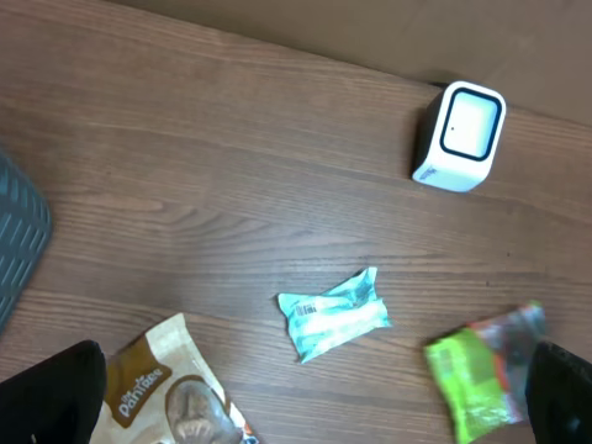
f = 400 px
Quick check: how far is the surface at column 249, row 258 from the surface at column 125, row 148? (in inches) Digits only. 8.0
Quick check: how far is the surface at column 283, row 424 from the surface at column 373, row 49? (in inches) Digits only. 19.7
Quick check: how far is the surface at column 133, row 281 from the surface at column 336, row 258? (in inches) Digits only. 9.7
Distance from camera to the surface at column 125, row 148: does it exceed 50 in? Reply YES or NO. NO
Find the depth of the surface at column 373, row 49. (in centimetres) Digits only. 55.4
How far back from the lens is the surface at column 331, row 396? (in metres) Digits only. 0.480
